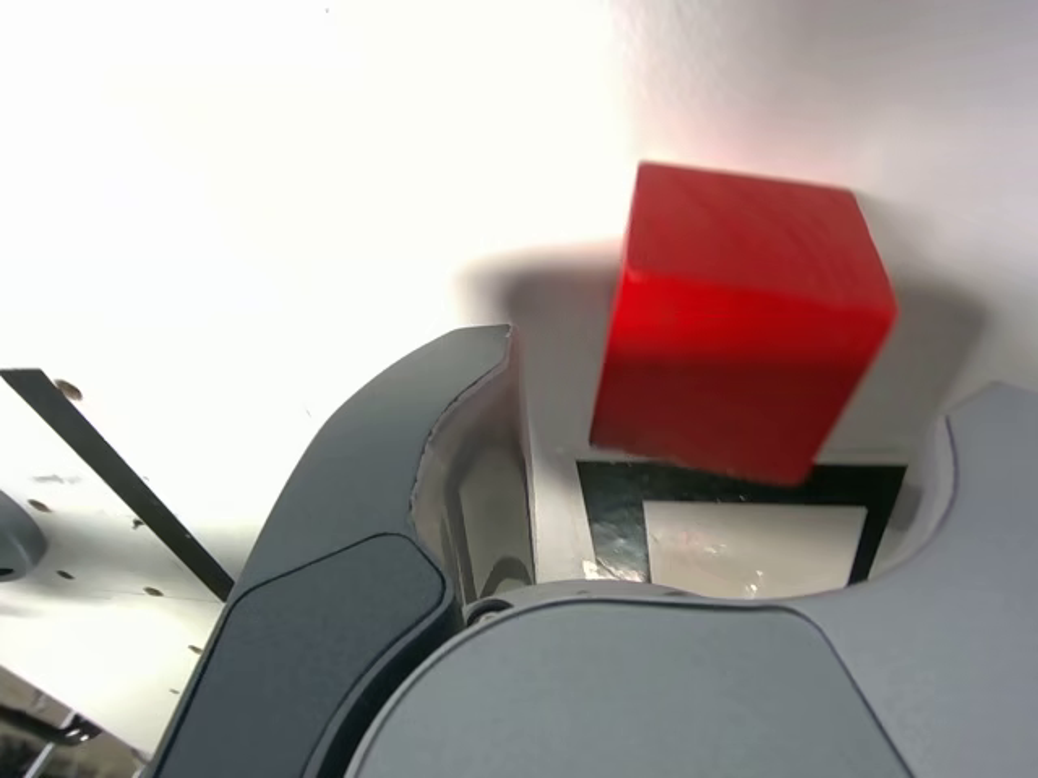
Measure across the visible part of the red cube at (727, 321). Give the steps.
Actual size ≈ 4.0 cm
Endpoints: (614, 300), (880, 350)
Size in pixels = √((880 - 614)² + (350 - 300)²) = 271 px
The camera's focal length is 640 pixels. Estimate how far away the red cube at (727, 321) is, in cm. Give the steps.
Distance from the camera = focal length × actual size / size in pixels = 640 × 4.0 / 271 = 9.4 cm
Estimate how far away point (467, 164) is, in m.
0.128
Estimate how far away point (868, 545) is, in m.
0.185
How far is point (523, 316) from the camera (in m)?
0.152
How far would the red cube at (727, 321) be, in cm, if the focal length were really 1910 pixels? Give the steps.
Distance from the camera = focal length × actual size / size in pixels = 1910 × 4.0 / 271 = 28.2 cm
